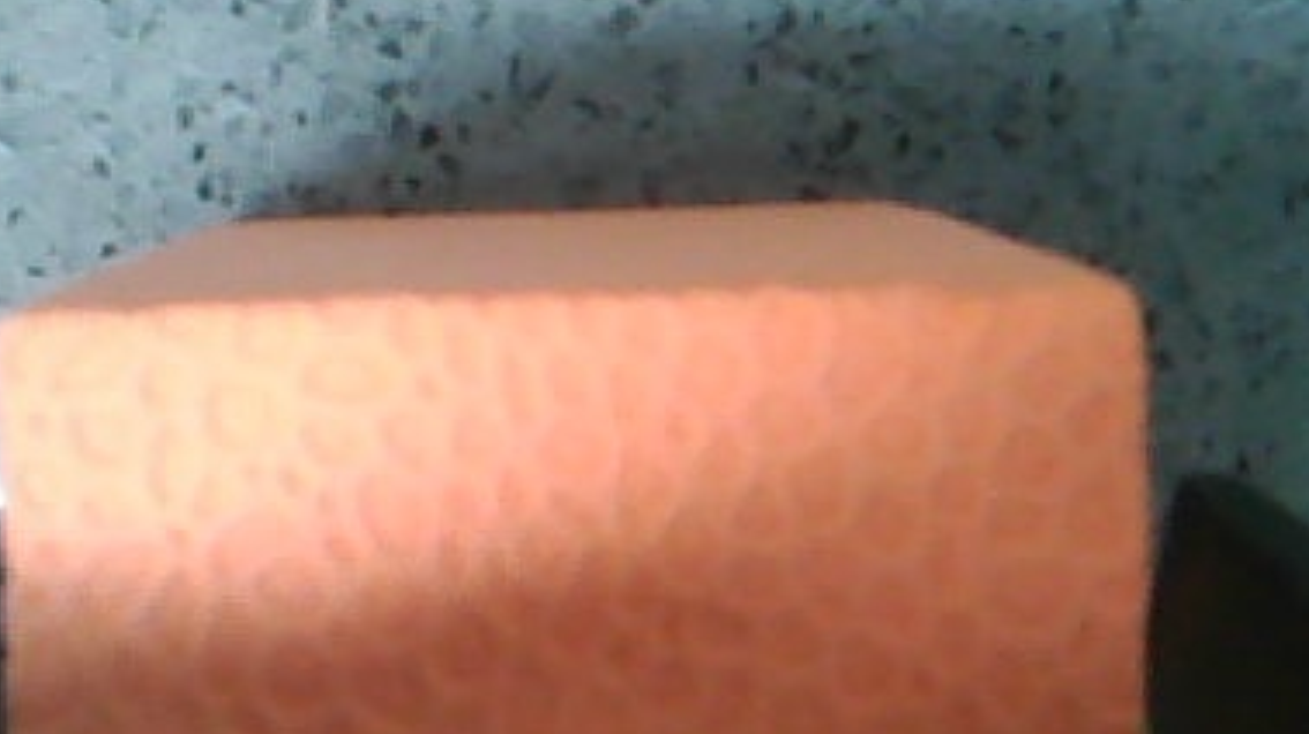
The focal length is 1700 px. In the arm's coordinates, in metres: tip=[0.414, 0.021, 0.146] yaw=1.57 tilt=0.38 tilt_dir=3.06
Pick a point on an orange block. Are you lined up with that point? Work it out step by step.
Orange block: pixel (559, 621)
Where the gripper would land: (642, 625)
Gap right in the picture ≈ -0.005 m
Gap up in the picture ≈ 0.008 m
Picture right, in the arm's axes = (cos(yaw), sin(yaw)) = (cos(1.57), sin(1.57)) = (0.001, 1.000)
Picture up, in the arm's axes = (-sin(yaw), cos(yaw)) = (-1.000, 0.001)
Move = gap right × picture right + gap up × picture up = -0.005 × (0.001, 1.000) + 0.008 × (-1.000, 0.001) = (-0.008, -0.005) m
Goal = tip + move = (0.414, 0.021) + (-0.008, -0.005) = (0.406, 0.016) m
Distance to move = √((-0.008)² + (-0.005)²) = 0.009 m
Lined up (within 0.02 m)? 0.009 < 0.02, so yes
